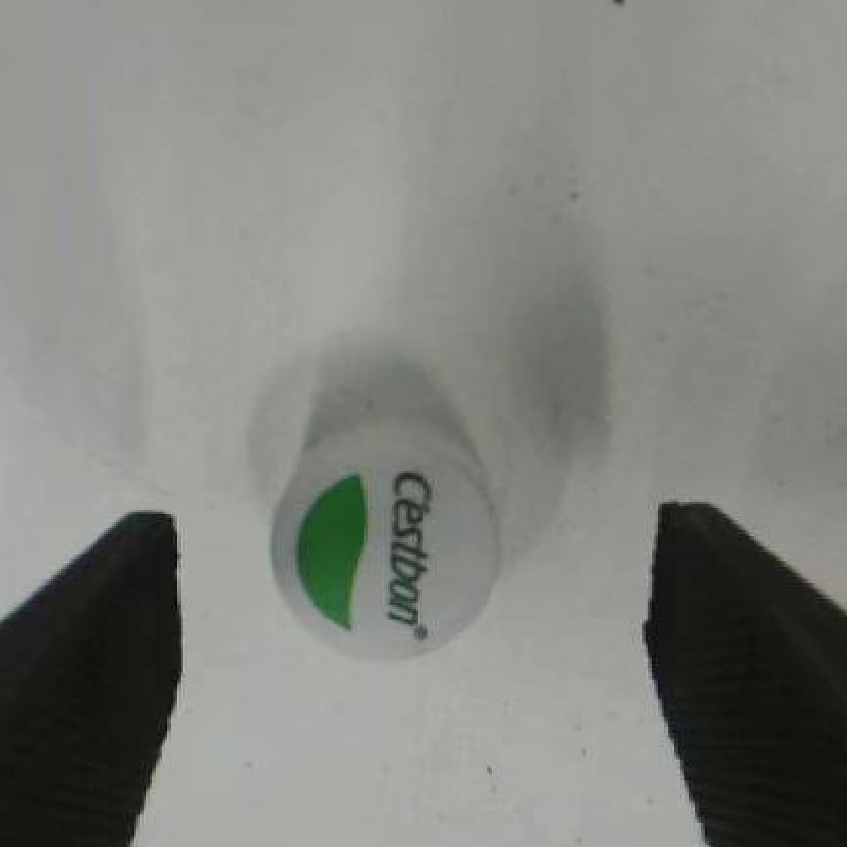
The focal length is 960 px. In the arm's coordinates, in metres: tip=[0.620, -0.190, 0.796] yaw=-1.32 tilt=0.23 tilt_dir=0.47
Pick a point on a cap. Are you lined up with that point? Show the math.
Cap: at (385, 544)
Where the gripper would land: (420, 567)
Offset right in the picture ≈ -0.004 m
Offset up in the picture ≈ 0.003 m
Picture right, in the arm's axes = (cos(yaw), sin(yaw)) = (cos(-1.32), sin(-1.32)) = (0.248, -0.969)
Picture up, in the arm's axes = (-sin(yaw), cos(yaw)) = (0.969, 0.248)
Move = offset right × picture right + offset up × picture up = -0.004 × (0.248, -0.969) + 0.003 × (0.969, 0.248) = (0.002, 0.005) m
Target = tip + move = (0.620, -0.190) + (0.002, 0.005) = (0.622, -0.185) m
Distance to move = √(0.002² + 0.005²) = 0.005 m
Lined up (within 0.02 m)? 0.005 < 0.02, so yes
